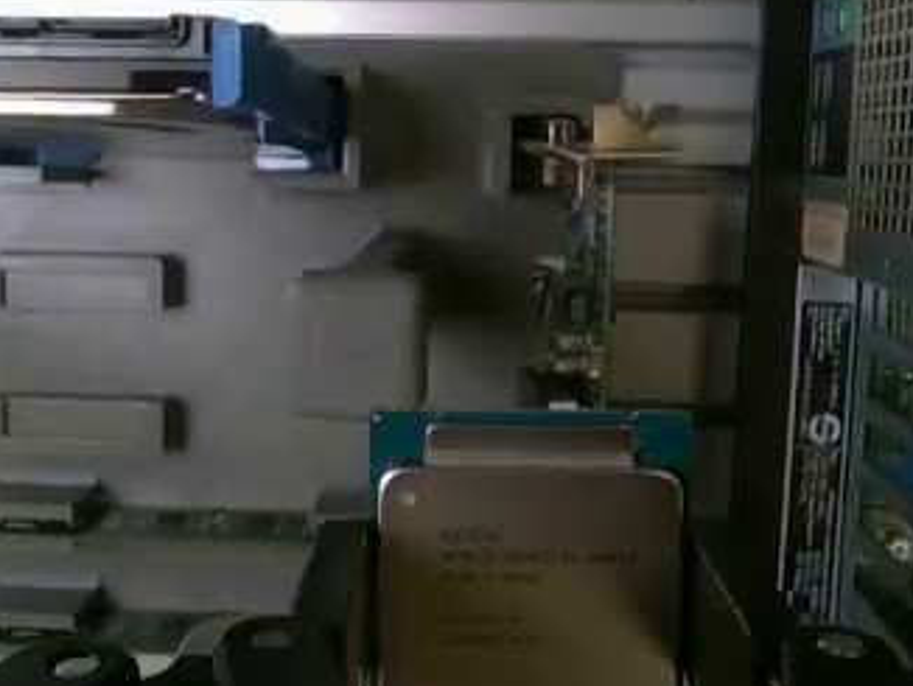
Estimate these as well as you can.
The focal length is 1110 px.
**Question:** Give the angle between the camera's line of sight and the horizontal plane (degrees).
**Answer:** 81

